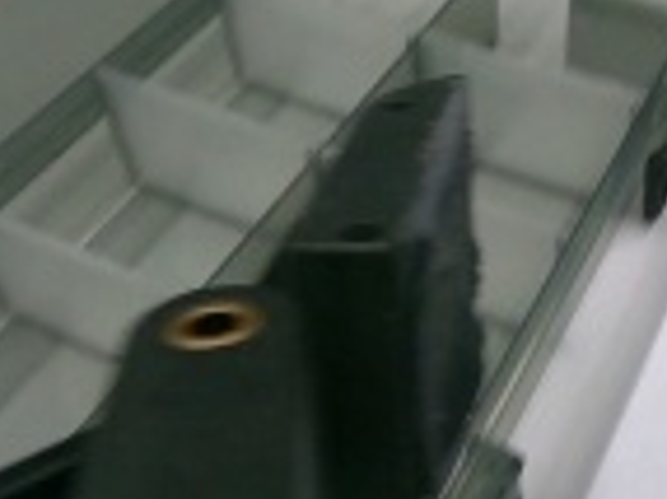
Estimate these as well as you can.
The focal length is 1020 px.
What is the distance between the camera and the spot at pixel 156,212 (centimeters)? 29.4 centimeters
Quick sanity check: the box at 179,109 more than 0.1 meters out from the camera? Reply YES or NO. YES
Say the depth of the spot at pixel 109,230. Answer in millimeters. 291 millimeters
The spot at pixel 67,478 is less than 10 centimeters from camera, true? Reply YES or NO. YES
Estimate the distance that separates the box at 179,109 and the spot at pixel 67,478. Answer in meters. 0.191 meters
